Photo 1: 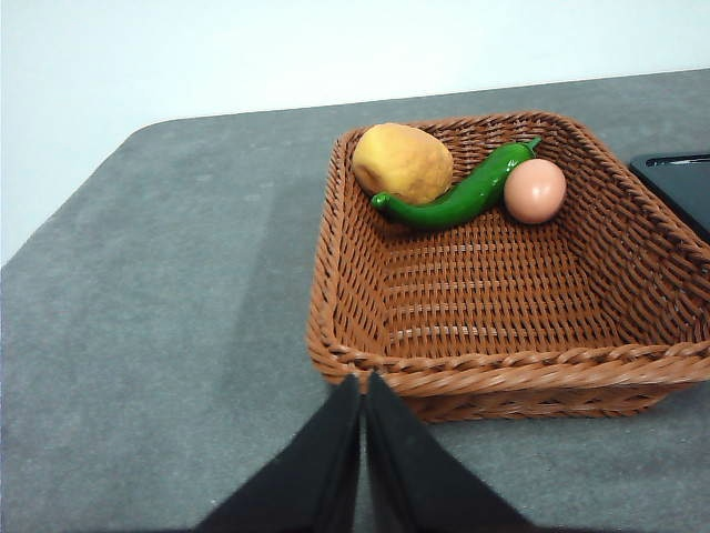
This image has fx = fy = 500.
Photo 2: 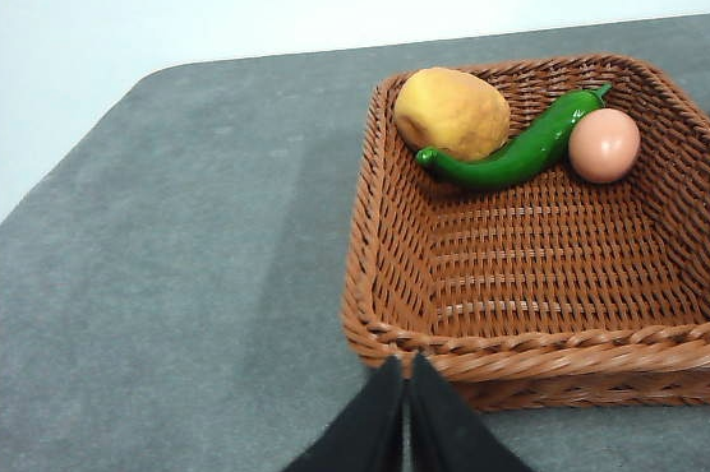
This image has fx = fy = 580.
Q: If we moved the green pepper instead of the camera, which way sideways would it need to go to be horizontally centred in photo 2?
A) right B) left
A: B)
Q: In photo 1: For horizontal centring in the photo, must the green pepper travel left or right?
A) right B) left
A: B)
